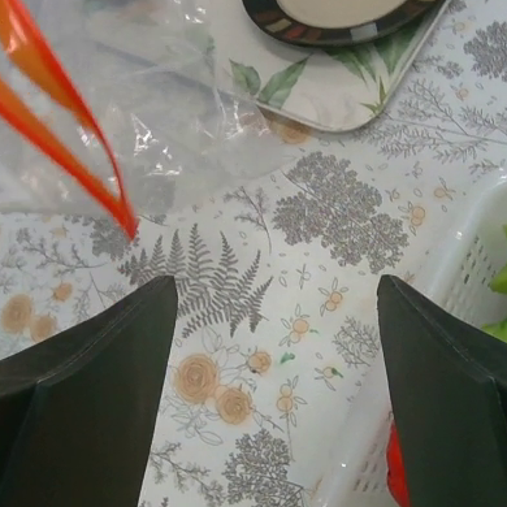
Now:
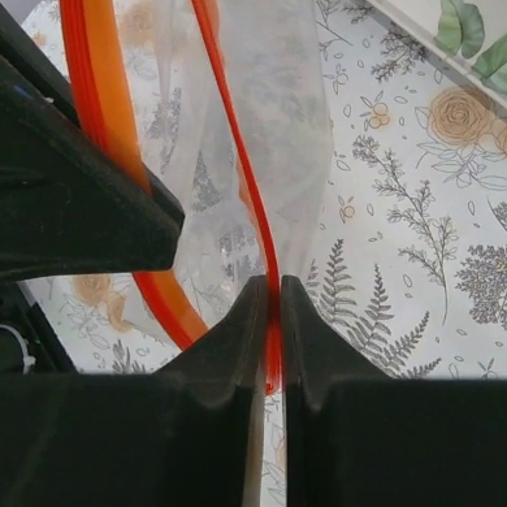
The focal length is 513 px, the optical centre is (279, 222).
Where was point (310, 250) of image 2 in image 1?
[176, 236]
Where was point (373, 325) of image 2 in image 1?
[226, 271]
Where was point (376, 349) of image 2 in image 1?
[230, 285]
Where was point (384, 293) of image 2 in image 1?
[229, 247]
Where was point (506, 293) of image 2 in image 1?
[303, 221]
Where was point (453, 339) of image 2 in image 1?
[278, 261]
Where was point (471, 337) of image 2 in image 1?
[288, 255]
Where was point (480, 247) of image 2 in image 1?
[283, 199]
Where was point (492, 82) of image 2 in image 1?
[270, 104]
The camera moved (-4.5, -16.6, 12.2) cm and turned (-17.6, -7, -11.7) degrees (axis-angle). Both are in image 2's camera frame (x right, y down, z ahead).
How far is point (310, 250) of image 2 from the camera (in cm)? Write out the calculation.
Same point in image 1: (176, 236)
Lens distortion: small
Without the rotation = (176, 236) rotated by (17.6, 7, 11.7) degrees = (253, 61)
Shift in y = 61 - 250 = -189 px
Pixels from centre = 61 - 222 = -161 px
Depth = (focal length × move down - pixels from centre × move ahead) / shift = (513 × (-16.6) - (-161) × 12.2) / (-189) = (-8515.8 - (-1964.2)) / (-189) = -6551.6 / (-189) = 34.7 cm
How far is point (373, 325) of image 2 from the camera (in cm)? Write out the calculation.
Same point in image 1: (226, 271)
Lens distortion: small
Without the rotation = (226, 271) rotated by (17.6, 7, 11.7) degrees = (296, 107)
Shift in y = 107 - 325 = -218 px
Pixels from centre = 107 - 222 = -115 px
Depth = (focal length × move down - pixels from centre × move ahead) / shift = (513 × (-16.6) - (-115) × 12.2) / (-218) = (-8515.8 - (-1403)) / (-218) = -7112.8 / (-218) = 32.6 cm
